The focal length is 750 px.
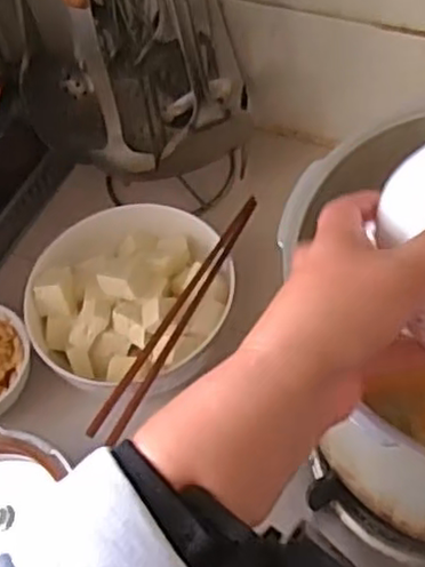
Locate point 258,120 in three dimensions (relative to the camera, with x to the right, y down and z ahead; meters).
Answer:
(0.049, -0.174, 0.791)

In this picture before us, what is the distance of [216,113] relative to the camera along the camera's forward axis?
0.616 meters

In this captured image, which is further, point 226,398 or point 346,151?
point 346,151

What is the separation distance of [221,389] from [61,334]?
0.399 m

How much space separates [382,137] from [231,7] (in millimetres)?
288

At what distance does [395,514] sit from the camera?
1.546ft

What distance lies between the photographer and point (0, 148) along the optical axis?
0.735m

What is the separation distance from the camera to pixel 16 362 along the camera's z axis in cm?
65.1

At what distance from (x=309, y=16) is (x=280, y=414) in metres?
0.497

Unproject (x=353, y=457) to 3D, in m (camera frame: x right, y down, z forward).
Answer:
(0.086, 0.106, 0.467)

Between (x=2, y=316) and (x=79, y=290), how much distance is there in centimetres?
7.1

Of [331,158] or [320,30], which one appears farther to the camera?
[320,30]

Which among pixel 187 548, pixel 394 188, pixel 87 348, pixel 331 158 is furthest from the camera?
pixel 87 348

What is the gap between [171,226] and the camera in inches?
26.95

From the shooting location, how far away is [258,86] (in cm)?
76.2

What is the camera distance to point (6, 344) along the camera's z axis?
0.667 m

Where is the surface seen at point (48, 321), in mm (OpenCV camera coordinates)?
(-138, 31, 647)

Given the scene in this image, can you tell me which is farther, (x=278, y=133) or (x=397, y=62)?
(x=278, y=133)

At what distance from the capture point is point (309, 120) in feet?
2.537

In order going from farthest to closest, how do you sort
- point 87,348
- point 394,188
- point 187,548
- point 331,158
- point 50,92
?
1. point 50,92
2. point 87,348
3. point 331,158
4. point 394,188
5. point 187,548

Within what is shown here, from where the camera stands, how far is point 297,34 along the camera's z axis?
692 millimetres

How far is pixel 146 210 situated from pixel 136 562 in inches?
18.54

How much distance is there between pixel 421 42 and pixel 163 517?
513 millimetres
